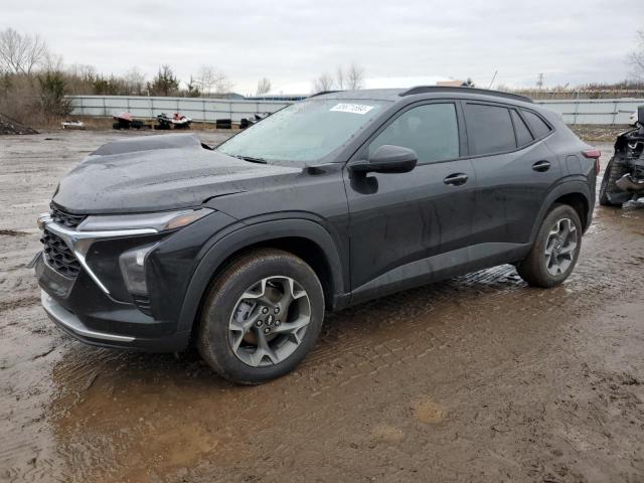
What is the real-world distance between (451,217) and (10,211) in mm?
6585

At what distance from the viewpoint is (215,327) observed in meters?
2.85

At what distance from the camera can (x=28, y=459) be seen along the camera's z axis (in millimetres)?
2482

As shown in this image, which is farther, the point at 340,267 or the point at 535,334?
the point at 535,334

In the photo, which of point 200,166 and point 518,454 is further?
point 200,166

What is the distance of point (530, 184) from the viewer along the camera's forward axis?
436 centimetres

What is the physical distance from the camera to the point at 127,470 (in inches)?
95.3

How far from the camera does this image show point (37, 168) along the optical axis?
1238 cm

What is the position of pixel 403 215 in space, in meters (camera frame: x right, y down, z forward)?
(0.55, -0.17, 3.53)

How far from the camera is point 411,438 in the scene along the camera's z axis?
2672 millimetres

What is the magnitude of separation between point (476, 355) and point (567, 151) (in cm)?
228

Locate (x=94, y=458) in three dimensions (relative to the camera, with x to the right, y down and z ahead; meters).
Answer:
(-1.09, 1.04, 2.50)

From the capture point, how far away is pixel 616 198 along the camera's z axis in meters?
8.80

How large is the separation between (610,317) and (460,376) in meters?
1.76

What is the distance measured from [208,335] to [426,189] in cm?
179

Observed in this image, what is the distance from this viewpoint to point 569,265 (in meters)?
4.89

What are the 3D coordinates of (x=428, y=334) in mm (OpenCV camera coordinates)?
(781, 685, 3855)

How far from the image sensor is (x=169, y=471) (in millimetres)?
2424

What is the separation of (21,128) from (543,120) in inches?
1094

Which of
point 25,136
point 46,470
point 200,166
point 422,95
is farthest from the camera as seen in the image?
point 25,136

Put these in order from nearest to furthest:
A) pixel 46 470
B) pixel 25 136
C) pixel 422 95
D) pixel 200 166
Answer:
1. pixel 46 470
2. pixel 200 166
3. pixel 422 95
4. pixel 25 136

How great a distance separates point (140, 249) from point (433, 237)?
2.04m

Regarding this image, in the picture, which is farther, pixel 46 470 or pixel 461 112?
pixel 461 112
